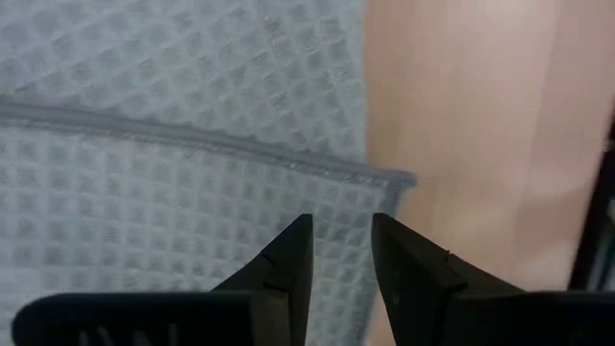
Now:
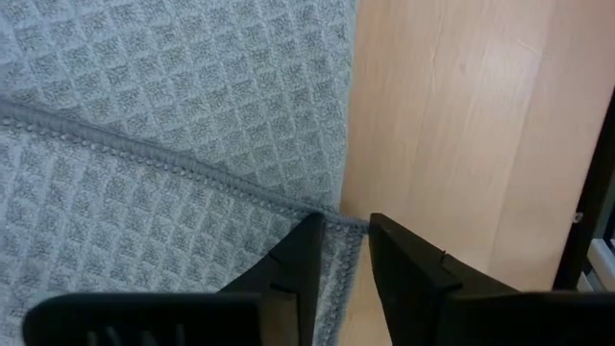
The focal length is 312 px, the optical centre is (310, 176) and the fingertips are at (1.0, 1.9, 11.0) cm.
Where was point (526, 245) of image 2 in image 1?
[558, 179]
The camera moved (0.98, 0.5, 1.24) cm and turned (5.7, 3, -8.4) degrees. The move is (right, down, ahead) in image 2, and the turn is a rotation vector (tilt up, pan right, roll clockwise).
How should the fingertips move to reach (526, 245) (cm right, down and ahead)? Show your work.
Same point in image 1: (558, 179)
Lens distortion: small
Without the rotation = (558, 179) rotated by (-5.7, -3, 8.4) degrees = (530, 244)
Parallax in x = 530 - 526 = 4 px, too small to triangulate
Depth by eye ≈ 13.8 cm
Right of the camera ≈ 9.7 cm
Down from the camera ≈ 3.1 cm
Offset = (right, down, depth) - fingertips = (9.7, 3.1, 13.8) - (1.0, 1.9, 11.0) = (8.7, 1.2, 2.8) cm
If I closed now, would that point be between the fingertips? no
